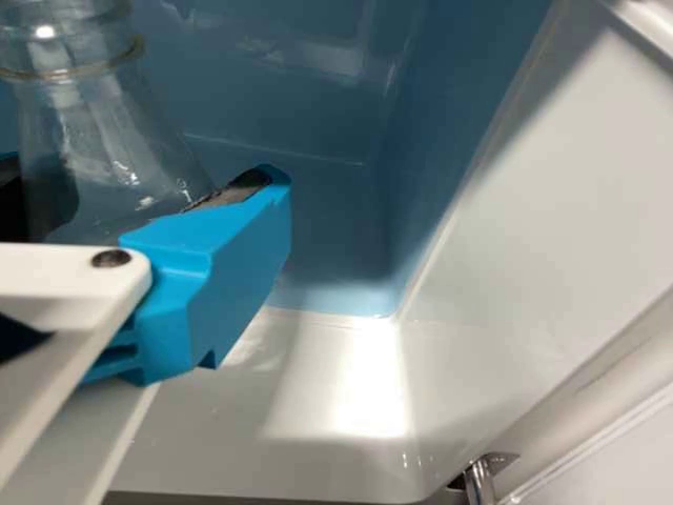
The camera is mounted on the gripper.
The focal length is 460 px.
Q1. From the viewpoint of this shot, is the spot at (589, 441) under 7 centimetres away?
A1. No

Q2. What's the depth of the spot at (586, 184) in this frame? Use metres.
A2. 0.106 metres

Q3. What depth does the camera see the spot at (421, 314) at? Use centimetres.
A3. 19.7 centimetres

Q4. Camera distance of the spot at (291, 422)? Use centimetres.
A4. 18.5 centimetres

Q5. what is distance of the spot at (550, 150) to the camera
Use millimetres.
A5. 121 millimetres

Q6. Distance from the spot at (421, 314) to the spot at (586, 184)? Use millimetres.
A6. 102 millimetres

